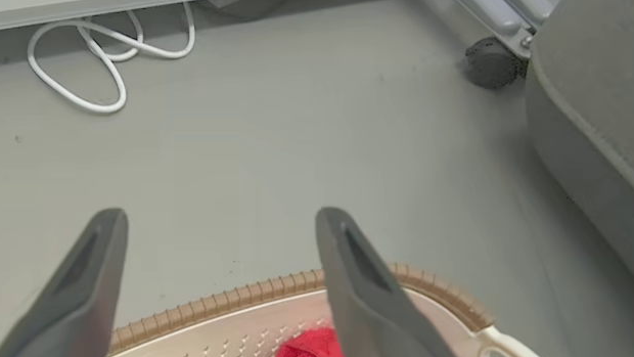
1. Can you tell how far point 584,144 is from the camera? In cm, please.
47.7
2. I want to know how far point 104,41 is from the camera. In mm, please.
561
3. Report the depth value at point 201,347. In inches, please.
10.9
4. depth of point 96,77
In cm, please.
53.2
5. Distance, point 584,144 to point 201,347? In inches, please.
15.0
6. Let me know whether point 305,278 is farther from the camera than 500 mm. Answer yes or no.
No.
